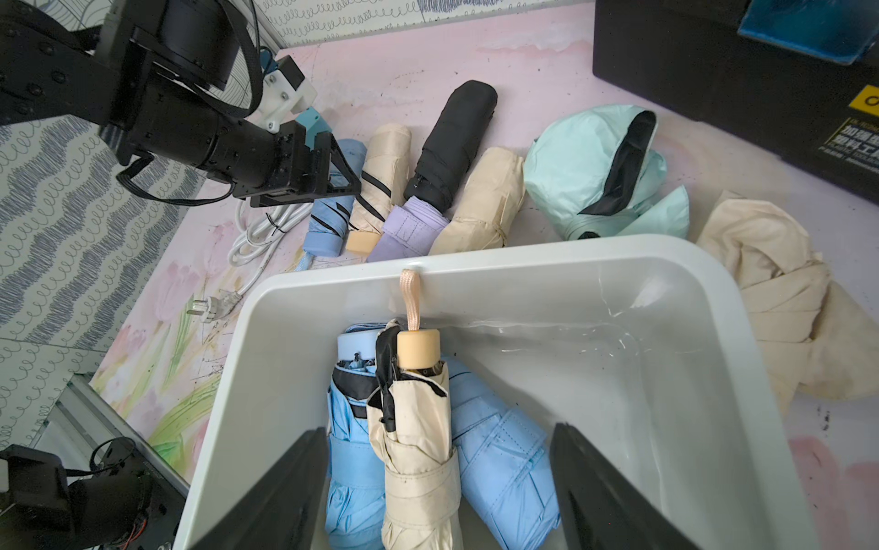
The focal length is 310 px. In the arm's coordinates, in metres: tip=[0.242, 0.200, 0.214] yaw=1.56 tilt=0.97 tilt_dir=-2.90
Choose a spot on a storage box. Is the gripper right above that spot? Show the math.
Storage box: pixel (523, 255)
Going straight down, the gripper lands at: (508, 439)
Offset right in the image ~ 0.031 m
Offset up in the image ~ 0.084 m
Image right, in the arm's axes = (cos(yaw), sin(yaw)) = (cos(1.56), sin(1.56)) = (0.011, 1.000)
Image up, in the arm's axes = (-sin(yaw), cos(yaw)) = (-1.000, 0.011)
Move = offset right * image right + offset up * image up = 0.031 * (0.011, 1.000) + 0.084 * (-1.000, 0.011) = (-0.084, 0.032) m
New position = tip + move = (0.242, 0.200) + (-0.084, 0.032) = (0.158, 0.232) m
Length of the move = sqrt((-0.084)**2 + 0.032**2) = 0.090 m
Lined up (within 0.02 m)? 0.090 >= 0.02, so no
